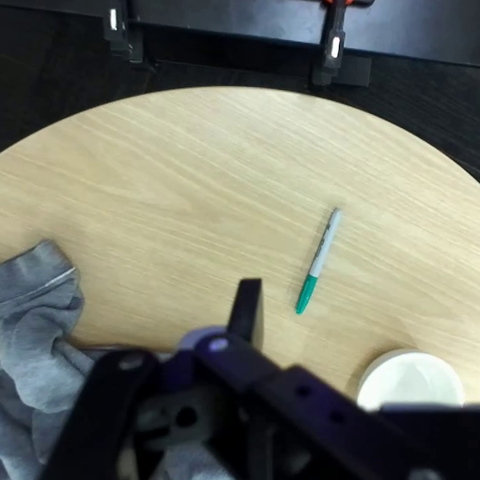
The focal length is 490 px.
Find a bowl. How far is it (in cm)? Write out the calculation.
Pixel: (411, 379)
Opposite edges: (359, 381), (458, 375)
Size in pixels = √((458 - 359)² + (381 - 375)²) = 99 px
Physical size ≈ 12.1 cm
Depth = focal length · physical size / size in pixels = 490 · 12.1 / 99 = 59.9 cm
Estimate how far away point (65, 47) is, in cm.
115.4
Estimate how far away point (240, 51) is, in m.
1.171
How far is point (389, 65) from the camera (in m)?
1.371
